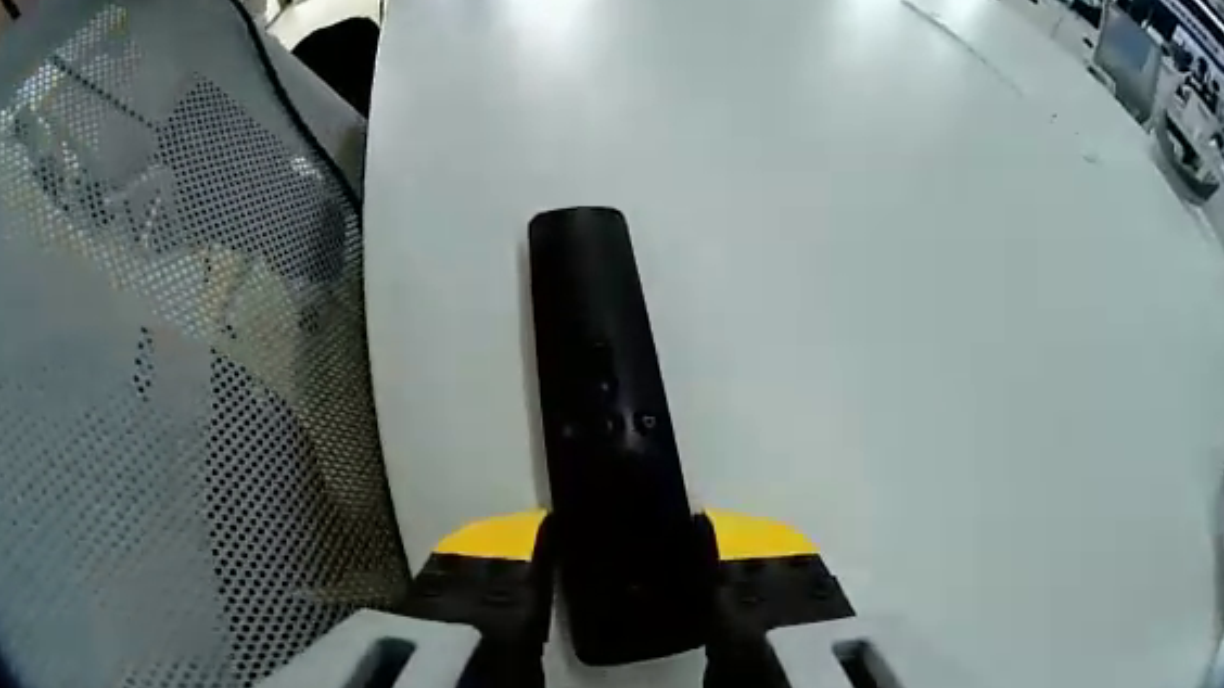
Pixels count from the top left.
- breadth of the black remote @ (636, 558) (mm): 37
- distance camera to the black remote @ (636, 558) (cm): 11
